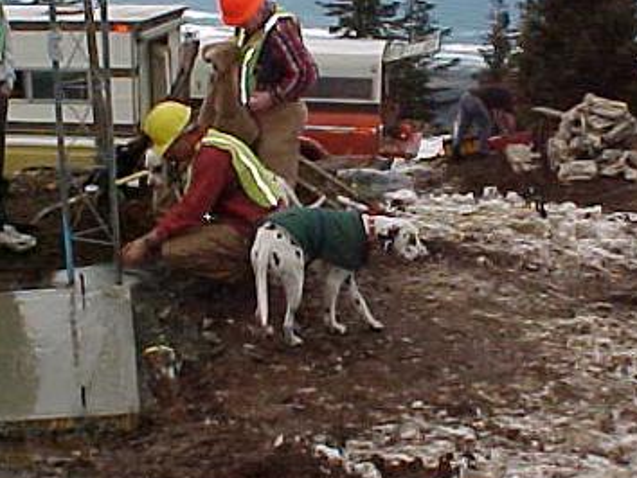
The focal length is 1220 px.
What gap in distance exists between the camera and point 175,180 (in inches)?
325

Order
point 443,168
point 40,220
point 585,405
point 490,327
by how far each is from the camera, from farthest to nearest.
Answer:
point 443,168 → point 40,220 → point 490,327 → point 585,405

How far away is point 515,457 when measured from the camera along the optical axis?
18.4 ft

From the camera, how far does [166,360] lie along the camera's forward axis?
6487mm

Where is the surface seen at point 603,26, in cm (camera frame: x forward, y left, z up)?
(2378, -554, 414)

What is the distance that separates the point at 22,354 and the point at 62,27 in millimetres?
5889

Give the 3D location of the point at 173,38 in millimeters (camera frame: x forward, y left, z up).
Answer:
(13665, 1622, 2247)

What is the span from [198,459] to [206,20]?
22.1 m

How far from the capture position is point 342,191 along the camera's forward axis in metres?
9.35

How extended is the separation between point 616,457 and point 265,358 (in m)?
2.01

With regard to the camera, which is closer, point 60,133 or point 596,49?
point 60,133

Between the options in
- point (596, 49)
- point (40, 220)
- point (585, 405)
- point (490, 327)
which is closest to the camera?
point (585, 405)

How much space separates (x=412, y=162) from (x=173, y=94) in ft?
19.6

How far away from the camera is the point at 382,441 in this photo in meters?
5.76

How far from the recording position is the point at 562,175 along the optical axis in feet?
40.0

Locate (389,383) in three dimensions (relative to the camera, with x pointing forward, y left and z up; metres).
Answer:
(6.48, -0.38, -0.77)

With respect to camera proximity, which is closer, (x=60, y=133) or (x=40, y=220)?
(x=60, y=133)

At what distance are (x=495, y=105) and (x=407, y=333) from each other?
762 centimetres

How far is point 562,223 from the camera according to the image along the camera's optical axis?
9987 mm

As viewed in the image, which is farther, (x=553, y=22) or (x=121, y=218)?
(x=553, y=22)

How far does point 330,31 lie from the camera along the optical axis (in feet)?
129

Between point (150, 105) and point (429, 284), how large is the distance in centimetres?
587

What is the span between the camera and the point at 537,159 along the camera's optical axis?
12.8 m
